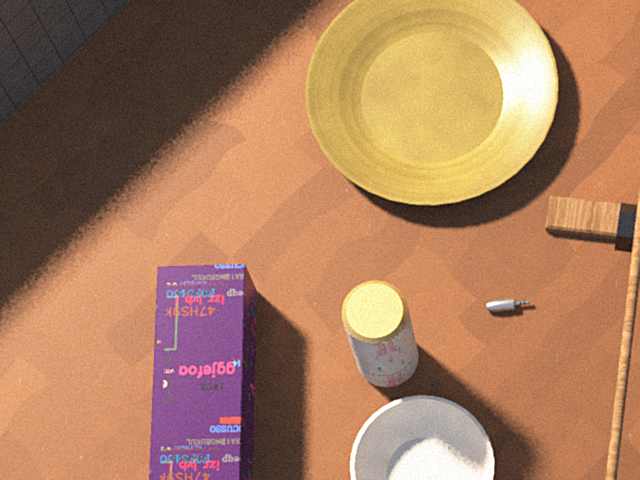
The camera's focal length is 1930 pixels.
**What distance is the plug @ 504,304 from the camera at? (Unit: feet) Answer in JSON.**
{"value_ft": 5.4}

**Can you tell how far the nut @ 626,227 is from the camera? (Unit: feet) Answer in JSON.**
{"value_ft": 4.7}

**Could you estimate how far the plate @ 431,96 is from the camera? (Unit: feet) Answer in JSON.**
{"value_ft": 5.7}

